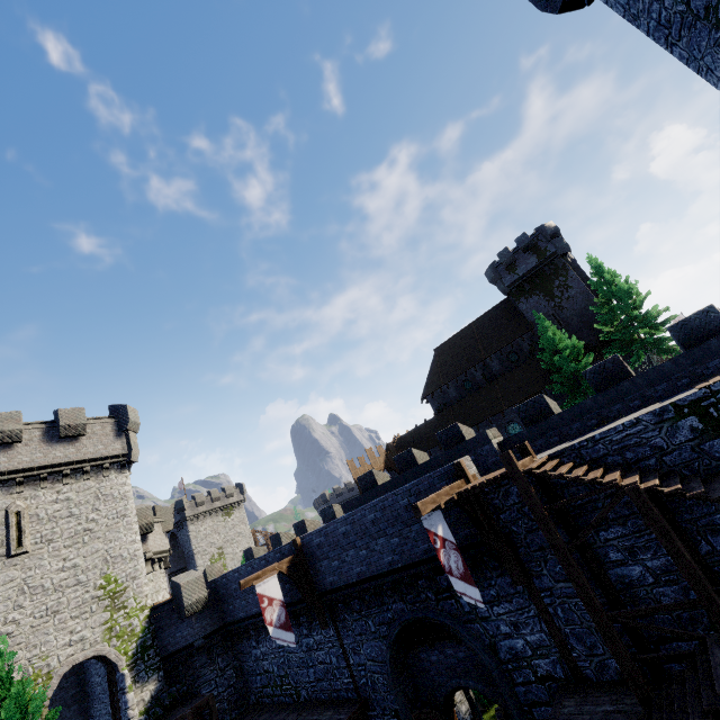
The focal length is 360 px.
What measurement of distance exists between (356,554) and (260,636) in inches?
401

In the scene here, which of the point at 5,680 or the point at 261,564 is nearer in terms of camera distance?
the point at 5,680

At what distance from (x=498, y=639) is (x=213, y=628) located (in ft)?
57.0

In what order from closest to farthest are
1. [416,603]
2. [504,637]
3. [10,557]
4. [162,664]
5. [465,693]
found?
[504,637] < [416,603] < [465,693] < [10,557] < [162,664]

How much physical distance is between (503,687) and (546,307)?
33082mm

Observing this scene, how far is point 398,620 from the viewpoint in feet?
47.3

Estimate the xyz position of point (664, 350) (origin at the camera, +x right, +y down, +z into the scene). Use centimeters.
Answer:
(2170, -68, 2567)

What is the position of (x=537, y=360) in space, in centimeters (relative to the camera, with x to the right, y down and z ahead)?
(1752, 6, 3559)

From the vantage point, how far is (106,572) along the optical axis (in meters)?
20.3

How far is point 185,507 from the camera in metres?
54.3

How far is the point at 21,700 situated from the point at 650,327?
3865 cm

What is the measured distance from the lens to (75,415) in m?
22.7

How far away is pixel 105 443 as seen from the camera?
76.8 ft

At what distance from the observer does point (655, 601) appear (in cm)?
956

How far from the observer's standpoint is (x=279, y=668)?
62.7 ft

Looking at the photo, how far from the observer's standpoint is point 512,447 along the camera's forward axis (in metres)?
15.3

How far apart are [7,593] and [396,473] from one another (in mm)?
34369

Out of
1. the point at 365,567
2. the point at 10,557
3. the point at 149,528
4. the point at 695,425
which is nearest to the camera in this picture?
the point at 695,425

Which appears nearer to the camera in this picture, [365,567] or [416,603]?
[416,603]

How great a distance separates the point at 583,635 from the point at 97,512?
2484 centimetres

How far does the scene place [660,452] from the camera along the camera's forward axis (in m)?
9.58

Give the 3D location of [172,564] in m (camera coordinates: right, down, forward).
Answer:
(-27.22, 29.67, 52.31)

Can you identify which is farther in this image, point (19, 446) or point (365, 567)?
point (19, 446)
